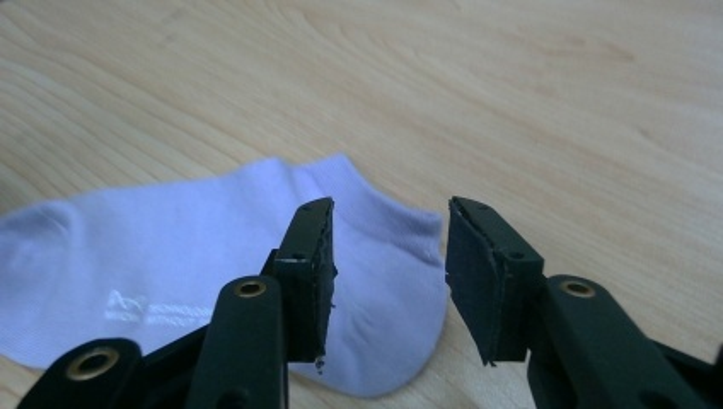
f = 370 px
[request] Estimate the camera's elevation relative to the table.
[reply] Around 132 mm.
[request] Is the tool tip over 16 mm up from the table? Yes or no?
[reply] Yes.
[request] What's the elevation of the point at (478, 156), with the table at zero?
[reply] Around 0 mm.
